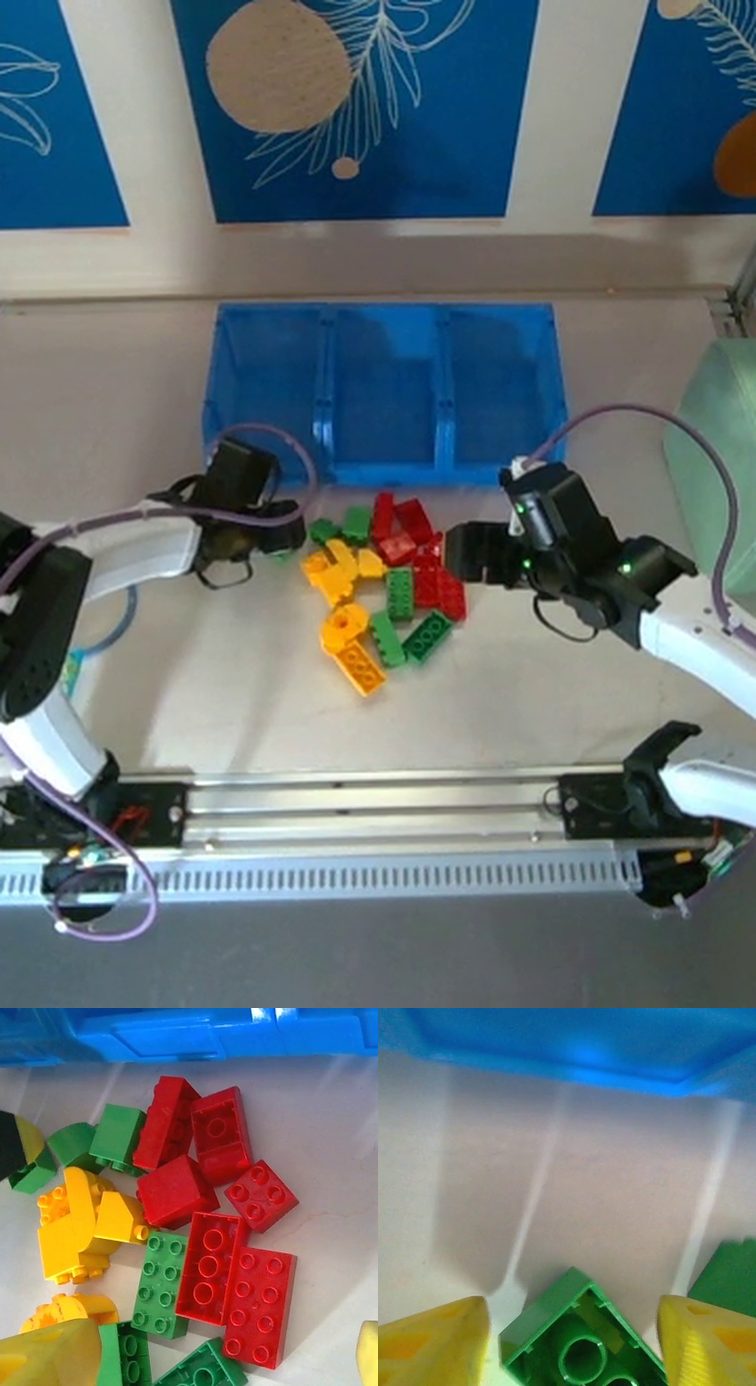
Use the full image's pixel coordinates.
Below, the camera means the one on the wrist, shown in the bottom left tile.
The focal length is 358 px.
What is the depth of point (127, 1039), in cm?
23.7
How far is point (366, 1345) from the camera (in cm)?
8.9
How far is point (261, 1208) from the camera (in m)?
0.21
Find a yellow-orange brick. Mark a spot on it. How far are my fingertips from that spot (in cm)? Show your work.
Where the fingertips would meet: at (229, 1337), depth ≈ 9.4 cm
Yellow-orange brick: at (72, 1310), depth ≈ 23.0 cm
Ahead = object depth − fingertip depth = 23.0 − 9.4 = 13.6 cm
Right of the fingertips ≈ -10.0 cm
Down from the fingertips ≈ 3.2 cm
Straight-line distance = √(ahead² + right² + down²) = √(13.6² + (-10.0)² + 3.2²) = 17.2 cm
